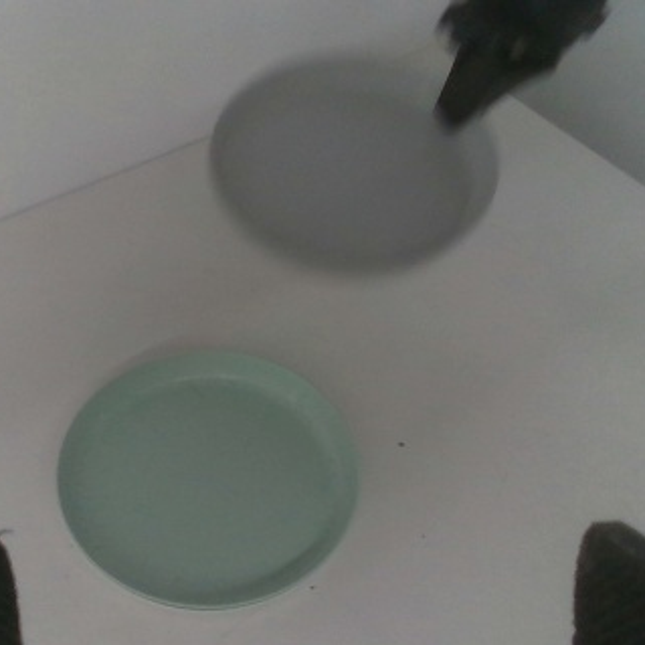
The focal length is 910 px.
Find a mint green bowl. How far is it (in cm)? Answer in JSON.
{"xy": [209, 474], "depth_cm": 57.9}
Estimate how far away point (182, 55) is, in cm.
72.4
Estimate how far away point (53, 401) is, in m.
0.615
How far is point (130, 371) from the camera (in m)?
0.607
